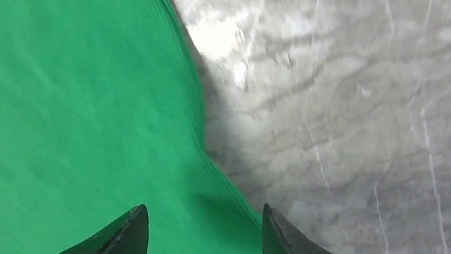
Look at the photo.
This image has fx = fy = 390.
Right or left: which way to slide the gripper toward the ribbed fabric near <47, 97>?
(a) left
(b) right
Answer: (a)
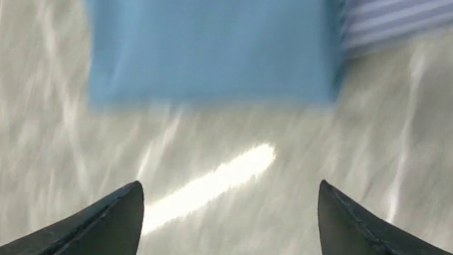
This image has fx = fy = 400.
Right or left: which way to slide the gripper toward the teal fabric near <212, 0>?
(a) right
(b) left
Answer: (b)
